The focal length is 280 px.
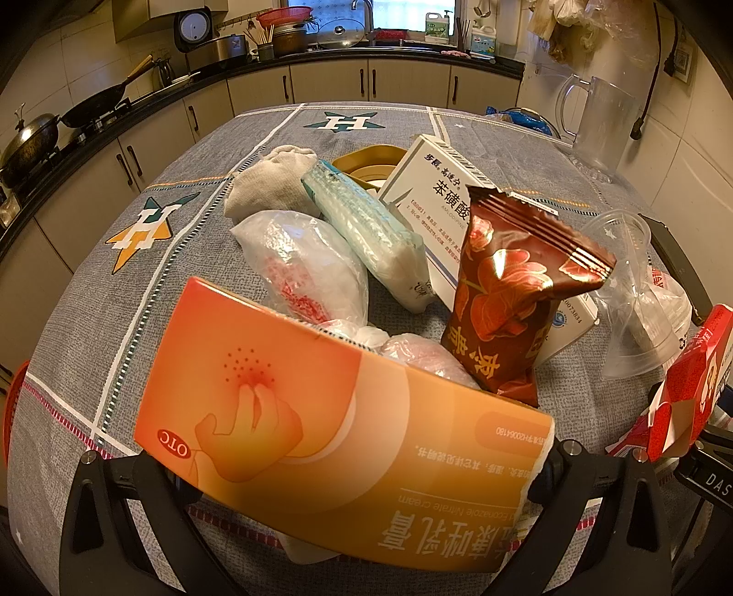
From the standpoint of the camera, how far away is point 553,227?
0.227ft

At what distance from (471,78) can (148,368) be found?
1.450 metres

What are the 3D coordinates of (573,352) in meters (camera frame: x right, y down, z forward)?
(0.115, 0.026, 0.122)

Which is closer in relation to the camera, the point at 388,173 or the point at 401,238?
the point at 401,238

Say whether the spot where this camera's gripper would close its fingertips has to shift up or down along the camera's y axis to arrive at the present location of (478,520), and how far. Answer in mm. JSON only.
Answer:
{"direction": "down", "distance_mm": 19}

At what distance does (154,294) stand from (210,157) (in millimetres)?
217

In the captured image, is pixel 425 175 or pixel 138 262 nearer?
pixel 425 175

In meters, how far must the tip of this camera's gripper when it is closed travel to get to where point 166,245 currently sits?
0.174

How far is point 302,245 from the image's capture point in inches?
3.69

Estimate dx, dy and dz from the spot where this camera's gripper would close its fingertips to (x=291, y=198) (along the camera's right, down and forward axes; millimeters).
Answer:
(-42, -96, 20)

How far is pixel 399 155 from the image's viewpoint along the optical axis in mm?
197

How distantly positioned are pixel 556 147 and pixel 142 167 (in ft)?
3.904

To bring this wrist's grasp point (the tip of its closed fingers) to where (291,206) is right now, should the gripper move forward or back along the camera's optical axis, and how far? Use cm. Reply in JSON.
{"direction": "forward", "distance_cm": 2.1}

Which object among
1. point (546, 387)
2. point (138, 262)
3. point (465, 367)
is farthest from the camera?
point (138, 262)

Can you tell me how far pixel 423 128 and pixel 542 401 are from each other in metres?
0.334

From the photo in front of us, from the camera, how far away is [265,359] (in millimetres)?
63

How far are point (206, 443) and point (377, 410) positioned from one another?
43mm

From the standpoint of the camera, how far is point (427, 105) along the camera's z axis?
1061 millimetres

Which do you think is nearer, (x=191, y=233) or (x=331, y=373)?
(x=331, y=373)

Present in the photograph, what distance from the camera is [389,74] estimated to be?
37.65 inches

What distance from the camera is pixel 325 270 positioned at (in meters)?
0.093

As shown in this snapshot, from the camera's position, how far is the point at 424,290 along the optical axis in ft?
0.377

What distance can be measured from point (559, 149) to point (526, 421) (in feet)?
1.517

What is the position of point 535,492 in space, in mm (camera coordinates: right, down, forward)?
(51, 56, 58)

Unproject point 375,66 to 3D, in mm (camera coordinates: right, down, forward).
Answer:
(51, -1075, 932)

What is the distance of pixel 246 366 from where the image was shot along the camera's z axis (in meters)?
0.062

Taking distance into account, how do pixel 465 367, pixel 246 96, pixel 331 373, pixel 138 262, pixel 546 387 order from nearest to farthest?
1. pixel 331 373
2. pixel 465 367
3. pixel 546 387
4. pixel 138 262
5. pixel 246 96
